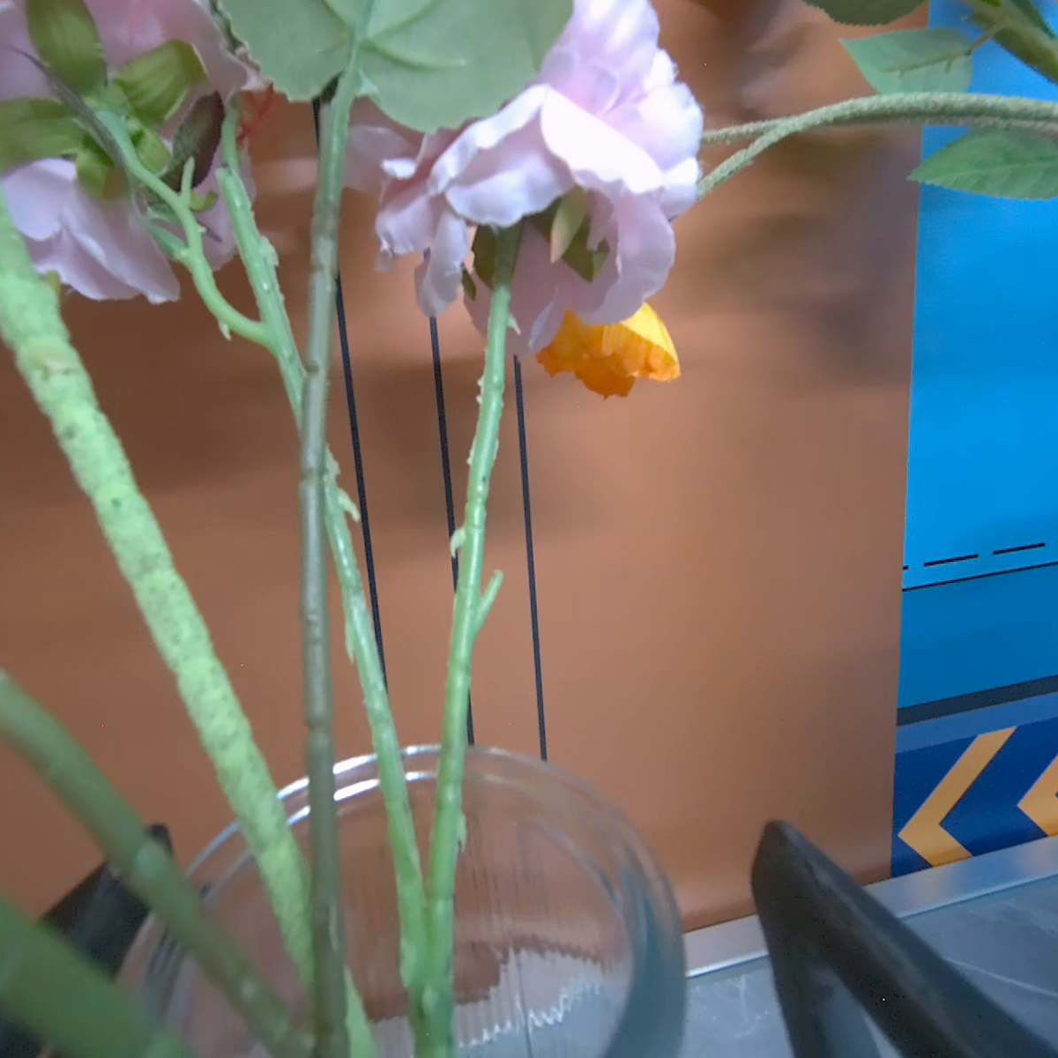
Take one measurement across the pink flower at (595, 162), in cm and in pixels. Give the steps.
Actual size: about 5.8 cm
Opposite edges: (422, 251), (699, 109)
Size in pixels = sqrt((699 - 422)^2 + (251 - 109)^2) = 311 px
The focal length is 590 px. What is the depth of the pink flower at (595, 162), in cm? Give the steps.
Depth = focal length * actual size / size in pixels = 590 * 5.8 / 311 = 11.0 cm
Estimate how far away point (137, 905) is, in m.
0.079
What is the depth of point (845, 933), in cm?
7.4
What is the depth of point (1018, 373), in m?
0.310
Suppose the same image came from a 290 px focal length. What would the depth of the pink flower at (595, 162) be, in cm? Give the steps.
Depth = focal length * actual size / size in pixels = 290 * 5.8 / 311 = 5.4 cm
